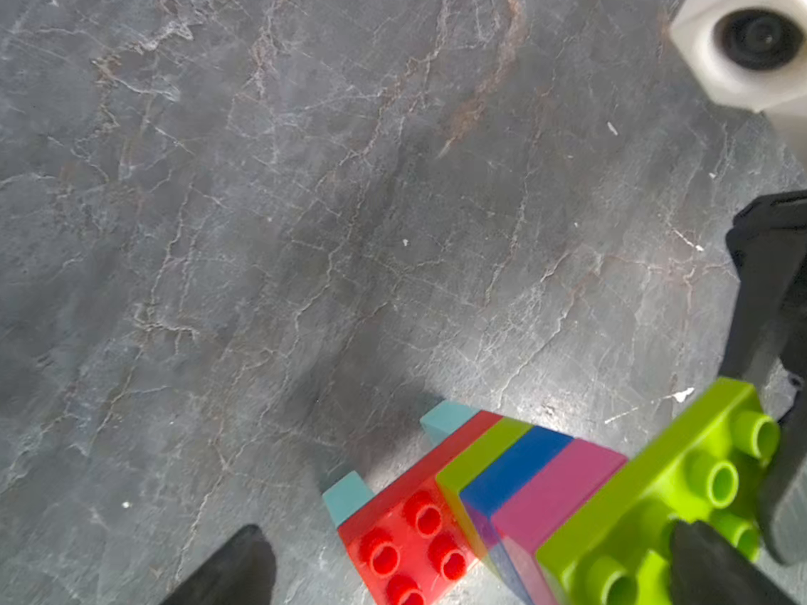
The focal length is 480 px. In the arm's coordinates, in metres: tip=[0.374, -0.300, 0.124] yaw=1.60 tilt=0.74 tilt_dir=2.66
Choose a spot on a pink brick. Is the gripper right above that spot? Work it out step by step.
Pink brick: pixel (538, 504)
Spot straight below the gripper: (356, 443)
Offset right in the picture ≈ 0.028 m
Offset up in the picture ≈ -0.002 m
Picture right, in the arm's axes = (cos(yaw), sin(yaw)) = (cos(1.60), sin(1.60)) = (-0.029, 1.000)
Picture up, in the arm's axes = (-sin(yaw), cos(yaw)) = (-1.000, -0.029)
Move = offset right * picture right + offset up * picture up = 0.028 * (-0.029, 1.000) + (-0.002) * (-1.000, -0.029) = (0.001, 0.028) m
New position = tip + move = (0.374, -0.300) + (0.001, 0.028) = (0.375, -0.272) m
Distance to move = sqrt(0.001^2 + 0.028^2) = 0.028 m
Lined up (within 0.02 m)? 0.028 >= 0.02, so no
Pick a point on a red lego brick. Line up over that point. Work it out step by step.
Red lego brick: pixel (405, 542)
Spot straight below the gripper: (356, 443)
Offset right in the picture ≈ 0.007 m
Offset up in the picture ≈ -0.022 m
Picture right, in the arm's axes = (cos(yaw), sin(yaw)) = (cos(1.60), sin(1.60)) = (-0.029, 1.000)
Picture up, in the arm's axes = (-sin(yaw), cos(yaw)) = (-1.000, -0.029)
Move = offset right * picture right + offset up * picture up = 0.007 * (-0.029, 1.000) + (-0.022) * (-1.000, -0.029) = (0.022, 0.008) m
New position = tip + move = (0.374, -0.300) + (0.022, 0.008) = (0.396, -0.292) m
Distance to move = sqrt(0.022^2 + 0.008^2) = 0.023 m
Lined up before the move (within 0.02 m)? 0.023 >= 0.02, so no
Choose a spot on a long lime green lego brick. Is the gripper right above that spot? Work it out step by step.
Long lime green lego brick: pixel (694, 477)
Spot straight below the gripper: (356, 443)
Offset right in the picture ≈ 0.050 m
Offset up in the picture ≈ 0.009 m, after correcting for the viewing angle (in raw pixels, the point is below the landing spot)
Picture right, in the arm's axes = (cos(yaw), sin(yaw)) = (cos(1.60), sin(1.60)) = (-0.029, 1.000)
Picture up, in the arm's axes = (-sin(yaw), cos(yaw)) = (-1.000, -0.029)
Move = offset right * picture right + offset up * picture up = 0.050 * (-0.029, 1.000) + 0.009 * (-1.000, -0.029) = (-0.010, 0.050) m
New position = tip + move = (0.374, -0.300) + (-0.010, 0.050) = (0.364, -0.250) m
Distance to move = sqrt((-0.010)^2 + 0.050^2) = 0.051 m
Lined up (within 0.02 m)? 0.051 >= 0.02, so no
